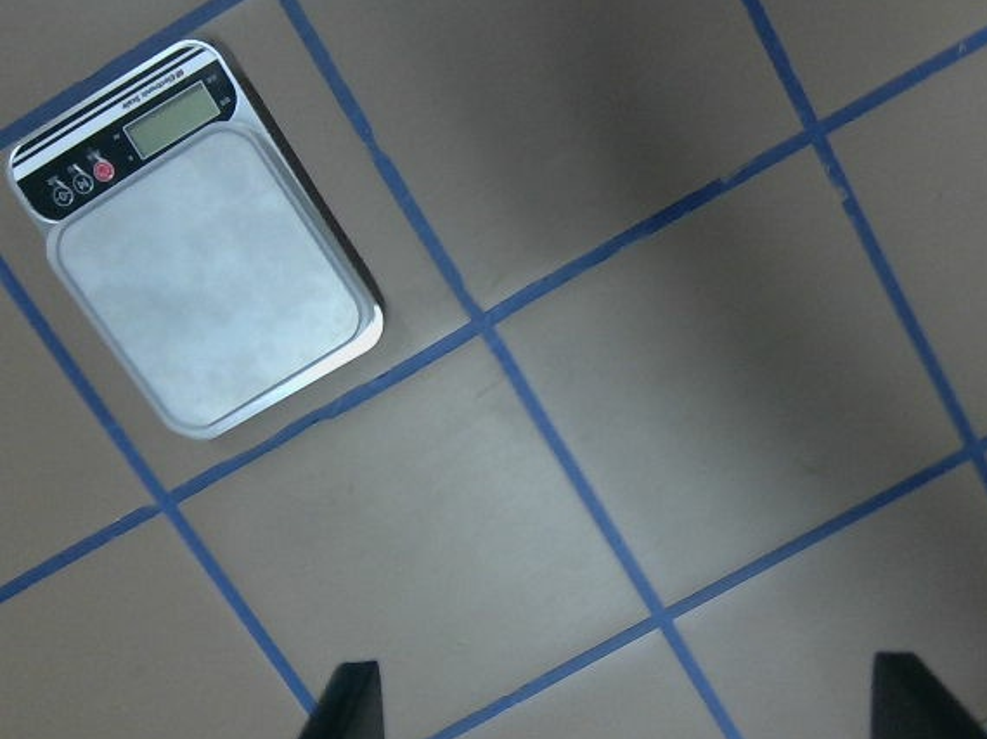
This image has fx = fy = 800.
**Question:** In 3D, how far are the fingertips from the scale located at (194, 241), in millimetres?
**Answer:** 400 mm

